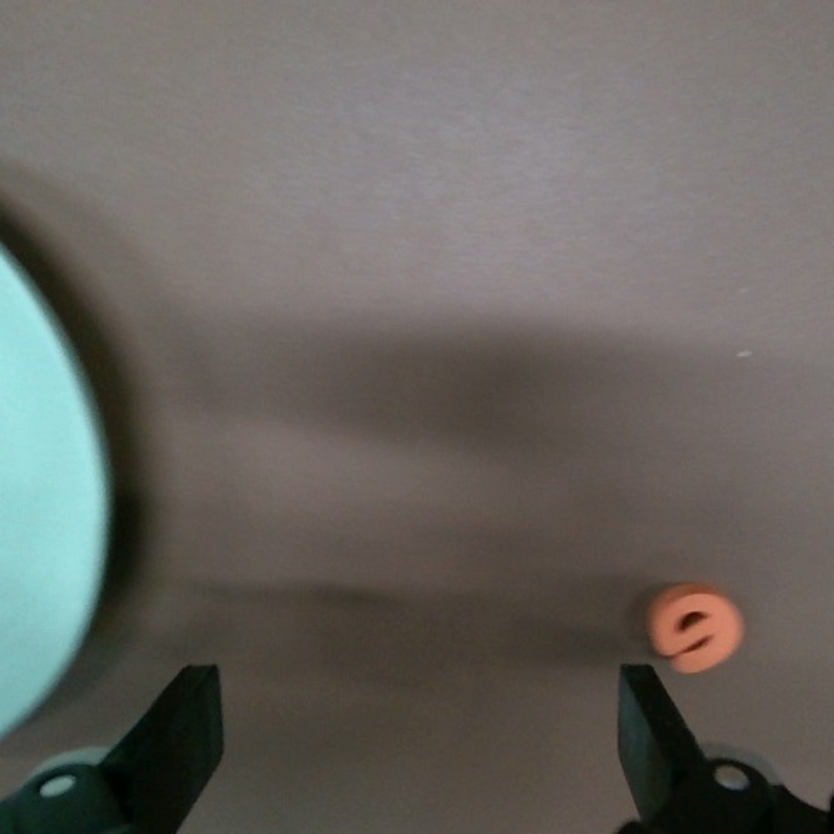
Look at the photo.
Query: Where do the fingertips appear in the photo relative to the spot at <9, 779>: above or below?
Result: above
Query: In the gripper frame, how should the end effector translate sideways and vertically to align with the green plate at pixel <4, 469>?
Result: 12.5 cm to the left; 4.6 cm up
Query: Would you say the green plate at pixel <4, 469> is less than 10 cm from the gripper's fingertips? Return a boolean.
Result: false
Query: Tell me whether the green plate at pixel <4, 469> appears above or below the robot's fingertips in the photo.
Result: above
